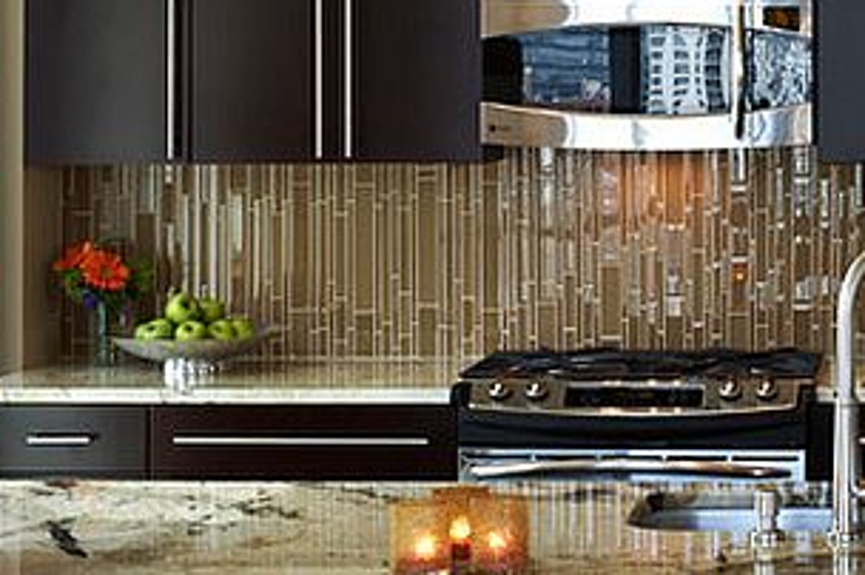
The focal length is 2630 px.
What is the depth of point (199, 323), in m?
5.57
